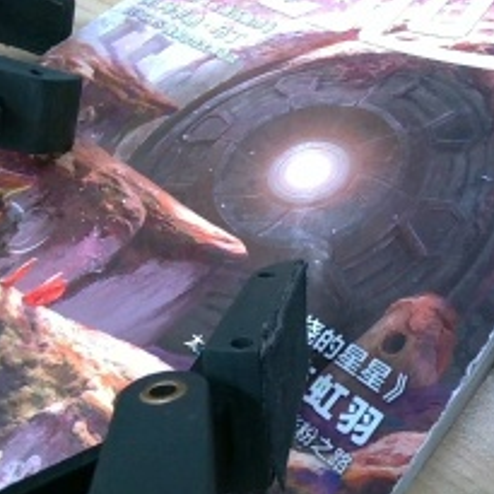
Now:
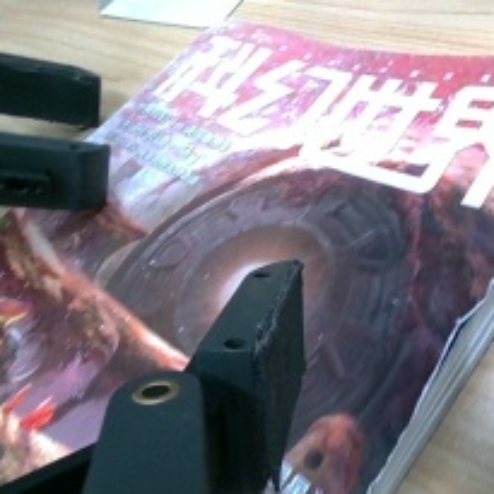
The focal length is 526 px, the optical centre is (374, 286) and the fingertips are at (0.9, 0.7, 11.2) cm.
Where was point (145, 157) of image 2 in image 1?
[174, 34]
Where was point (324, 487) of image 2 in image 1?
[409, 371]
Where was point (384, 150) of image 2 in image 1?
[460, 33]
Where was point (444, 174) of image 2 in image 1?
out of view
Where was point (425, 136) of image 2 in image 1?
out of view
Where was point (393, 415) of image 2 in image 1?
[492, 290]
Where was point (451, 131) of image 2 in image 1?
out of view
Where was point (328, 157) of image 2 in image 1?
[393, 41]
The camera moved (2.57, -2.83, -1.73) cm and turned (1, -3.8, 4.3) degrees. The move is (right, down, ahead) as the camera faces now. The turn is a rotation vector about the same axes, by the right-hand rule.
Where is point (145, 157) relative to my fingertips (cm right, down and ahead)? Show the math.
Same point in image 1: (174, 34)
Lens distortion: small
Corrected for the turn = (174, 34) rotated by (-1, 3.8, -4.3) degrees = (197, 65)
Shift in y = 65 - 157 = -92 px
Pixels from centre = 65 - 286 = -221 px
Depth = (focal length * move down - pixels from centre * move ahead) / shift = (526 * (-2.83) - (-221) * (-1.73)) / (-92) = (-1488.58 - 382.33) / (-92) = -1870.91 / (-92) = 20.3 cm
Right of the camera = (x - centre x) * depth / focal length = (145 - 374) * 20.3 / 526 = -8.8 cm
Down from the camera = (y - centre y) * depth / focal length = (157 - 286) * 20.3 / 526 = -5.0 cm
Offset = (right, down, depth) - fingertips = (-8.8, -5.0, 20.3) - (0.9, 0.7, 11.2) = (-9.7, -5.7, 9.1) cm
Would the fingertips close on that exact spot? no
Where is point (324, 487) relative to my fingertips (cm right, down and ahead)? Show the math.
Same point in image 1: (409, 371)
Lens distortion: small
Corrected for the turn = (409, 371) rotated by (-1, 3.8, -4.3) degrees = (451, 377)
Shift in x = 451 - 324 = 127 px
Pixels from centre = 451 - 374 = 77 px
Depth = (focal length * move right - pixels from centre * move ahead) / shift = (526 * 2.57 - 77 * (-1.73)) / 127 = (1351.82 - (-133.21)) / 127 = 1485.03 / 127 = 11.7 cm
Right of the camera = (x - centre x) * depth / focal length = (324 - 374) * 11.7 / 526 = -1.1 cm
Down from the camera = (y - centre y) * depth / focal length = (487 - 286) * 11.7 / 526 = 4.5 cm
Offset = (right, down, depth) - fingertips = (-1.1, 4.5, 11.7) - (0.9, 0.7, 11.2) = (-2.0, 3.8, 0.5) cm
Would the fingertips close on that exact spot? no
